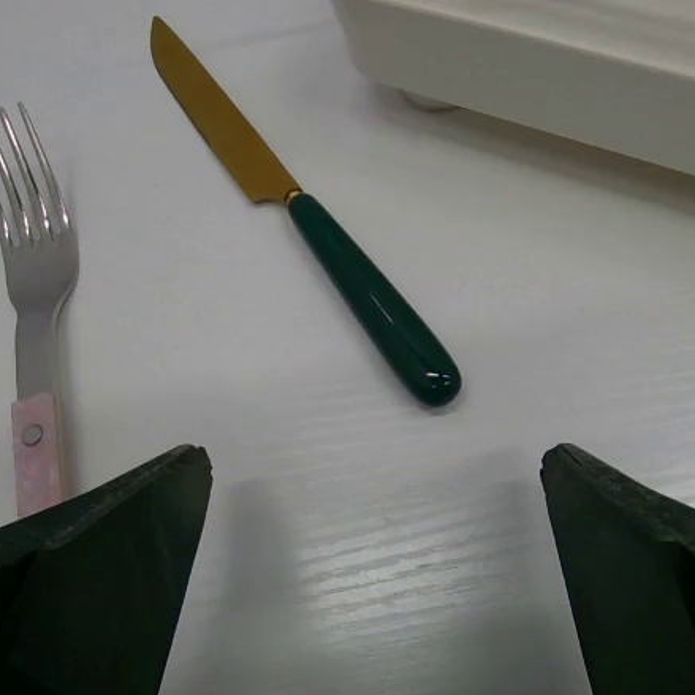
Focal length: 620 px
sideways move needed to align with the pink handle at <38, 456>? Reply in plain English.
About 93 millimeters to the left, I think.
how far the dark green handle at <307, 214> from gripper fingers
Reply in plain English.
The gap is 80 millimeters.
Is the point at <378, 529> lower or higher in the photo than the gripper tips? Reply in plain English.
In the photo, the point at <378, 529> appears lower than the gripper tips.
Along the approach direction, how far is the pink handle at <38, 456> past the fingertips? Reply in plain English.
The pink handle at <38, 456>: 11 millimeters.
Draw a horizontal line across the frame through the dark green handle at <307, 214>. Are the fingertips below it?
Yes.
